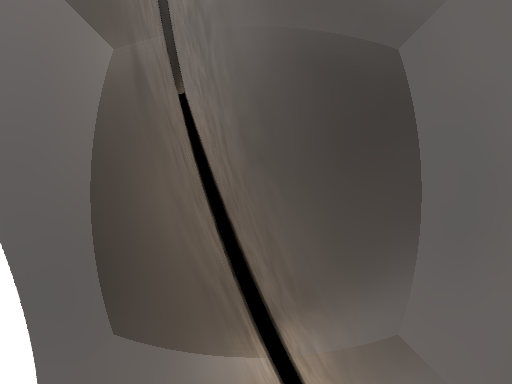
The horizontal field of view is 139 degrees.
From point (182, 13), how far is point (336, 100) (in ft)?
1.949

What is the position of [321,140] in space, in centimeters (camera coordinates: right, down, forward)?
(2.9, -2.3, 8.9)

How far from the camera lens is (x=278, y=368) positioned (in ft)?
1.594

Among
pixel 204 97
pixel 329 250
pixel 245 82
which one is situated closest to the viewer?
pixel 329 250

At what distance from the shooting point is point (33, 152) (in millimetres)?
12

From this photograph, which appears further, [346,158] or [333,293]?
[333,293]

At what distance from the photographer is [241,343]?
12.4 cm

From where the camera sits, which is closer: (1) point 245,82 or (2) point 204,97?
(1) point 245,82

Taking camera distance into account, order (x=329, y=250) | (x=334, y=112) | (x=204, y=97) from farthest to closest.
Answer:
(x=204, y=97), (x=329, y=250), (x=334, y=112)

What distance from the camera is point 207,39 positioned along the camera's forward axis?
22.8 cm

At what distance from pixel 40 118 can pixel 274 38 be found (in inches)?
4.30

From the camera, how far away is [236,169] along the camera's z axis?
0.325 m

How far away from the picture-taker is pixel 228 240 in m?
0.776

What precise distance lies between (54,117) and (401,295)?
0.347 ft

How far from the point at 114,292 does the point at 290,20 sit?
10.7 centimetres

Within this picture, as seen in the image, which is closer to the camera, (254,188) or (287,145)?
(287,145)

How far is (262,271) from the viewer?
437mm

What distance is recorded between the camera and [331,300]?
0.423ft

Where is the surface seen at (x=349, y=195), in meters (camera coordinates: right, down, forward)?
(0.039, 0.001, 0.082)

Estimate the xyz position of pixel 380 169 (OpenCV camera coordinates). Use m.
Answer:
(0.041, -0.007, 0.061)

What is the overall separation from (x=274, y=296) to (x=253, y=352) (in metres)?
0.227

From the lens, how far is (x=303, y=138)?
10.3 centimetres

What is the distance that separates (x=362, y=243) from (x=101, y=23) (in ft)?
0.394
